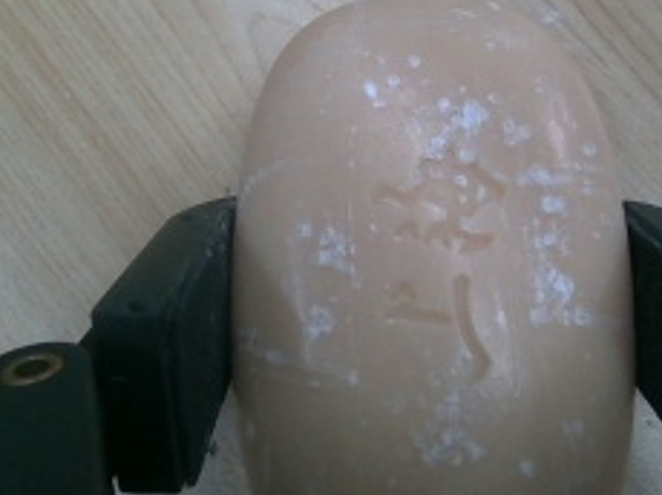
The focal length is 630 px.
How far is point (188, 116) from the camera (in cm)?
11.4
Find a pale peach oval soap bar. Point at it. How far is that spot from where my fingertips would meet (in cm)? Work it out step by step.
Where the fingertips would meet: pixel (425, 260), depth: about 11.2 cm
Pale peach oval soap bar: pixel (433, 375), depth: about 6.8 cm
Ahead = object depth - fingertip depth = 6.8 - 11.2 = -4.4 cm
Right of the fingertips: about -0.3 cm
Down from the fingertips: about 0.9 cm
Distance = sqrt(ahead^2 + right^2 + down^2) = sqrt((-4.4)^2 + (-0.3)^2 + 0.9^2) = 4.5 cm
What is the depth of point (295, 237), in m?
0.074
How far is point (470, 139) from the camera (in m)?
0.076
